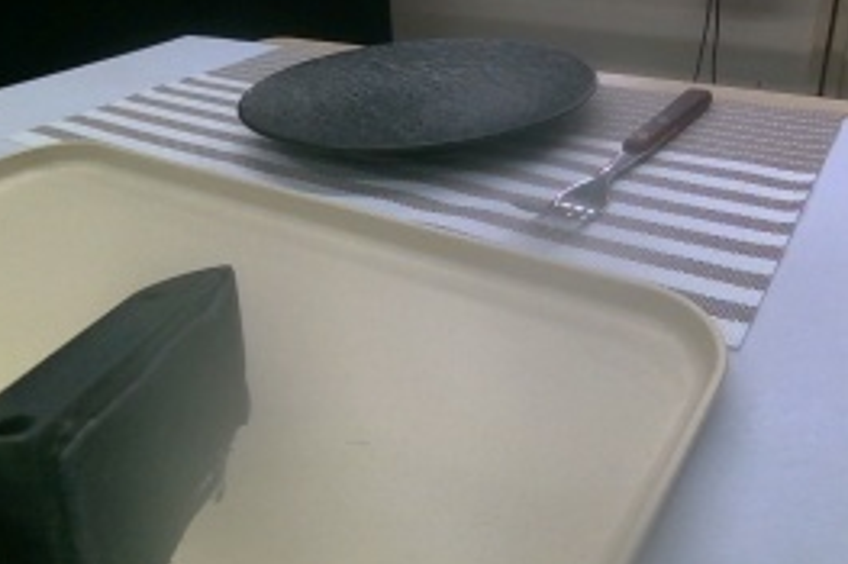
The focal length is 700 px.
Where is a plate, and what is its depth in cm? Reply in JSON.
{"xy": [411, 95], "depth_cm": 44.2}
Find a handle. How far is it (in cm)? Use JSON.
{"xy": [691, 104], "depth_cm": 39.8}
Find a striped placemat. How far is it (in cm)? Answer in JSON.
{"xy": [691, 233], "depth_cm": 28.7}
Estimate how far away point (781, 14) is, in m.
1.404
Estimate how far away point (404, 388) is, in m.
0.208
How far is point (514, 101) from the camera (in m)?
0.411
